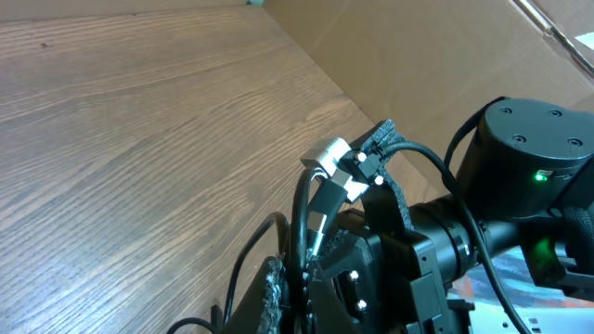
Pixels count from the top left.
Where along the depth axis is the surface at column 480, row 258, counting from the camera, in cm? 21 cm
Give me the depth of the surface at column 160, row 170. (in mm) 454 mm
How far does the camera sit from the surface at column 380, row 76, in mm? 848 mm
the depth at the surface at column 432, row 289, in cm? 17 cm
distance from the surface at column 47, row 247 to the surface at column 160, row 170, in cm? 16 cm
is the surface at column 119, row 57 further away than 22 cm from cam yes
